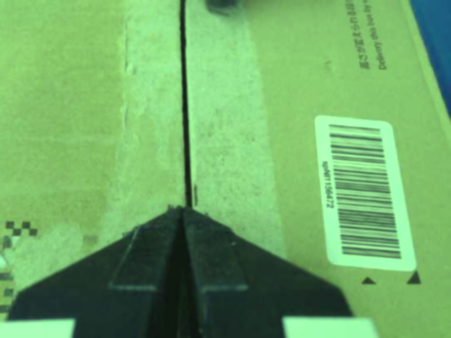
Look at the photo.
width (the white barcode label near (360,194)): 29 millimetres
